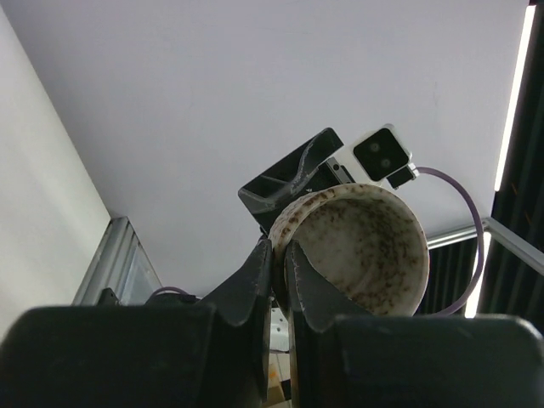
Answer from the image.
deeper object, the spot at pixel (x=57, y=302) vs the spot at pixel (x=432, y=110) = The spot at pixel (x=432, y=110).
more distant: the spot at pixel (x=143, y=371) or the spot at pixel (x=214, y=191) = The spot at pixel (x=214, y=191).
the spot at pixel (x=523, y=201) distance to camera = 85.3 inches.
